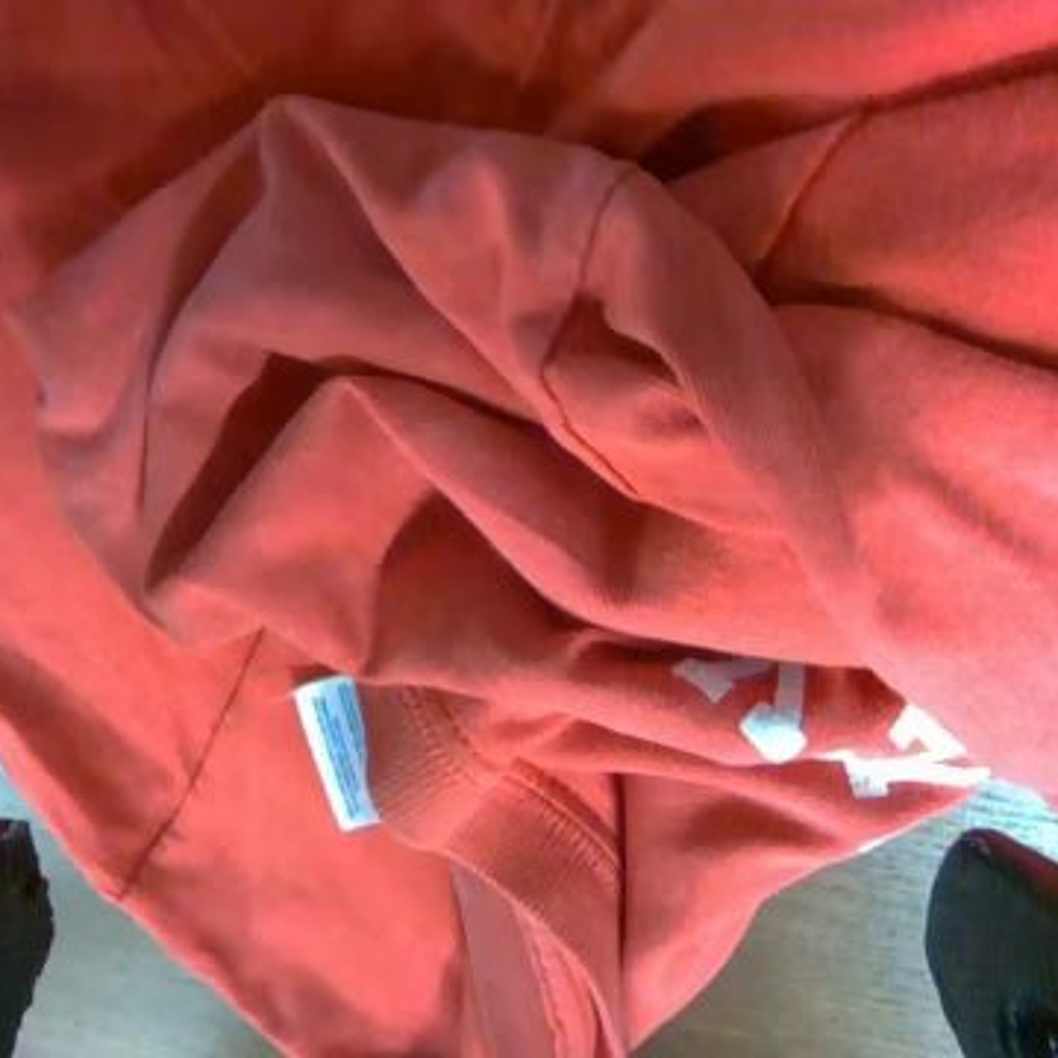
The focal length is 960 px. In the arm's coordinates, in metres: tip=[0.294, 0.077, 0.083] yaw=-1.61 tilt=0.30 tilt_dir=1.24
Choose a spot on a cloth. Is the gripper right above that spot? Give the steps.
Cloth: pixel (753, 392)
Where the gripper would land: (599, 623)
Offset right in the picture: about 0.021 m
Offset up in the picture: about 0.038 m
Picture right, in the arm's axes = (cos(yaw), sin(yaw)) = (cos(-1.61), sin(-1.61)) = (-0.039, -0.999)
Picture up, in the arm's axes = (-sin(yaw), cos(yaw)) = (0.999, -0.039)
Move = offset right * picture right + offset up * picture up = 0.021 * (-0.039, -0.999) + 0.038 * (0.999, -0.039) = (0.037, -0.022) m
Target = tip + move = (0.294, 0.077) + (0.037, -0.022) = (0.331, 0.055) m
Distance to move = sqrt(0.037^2 + (-0.022)^2) = 0.043 m
Lined up (within 0.02 m)? 0.043 >= 0.02, so no
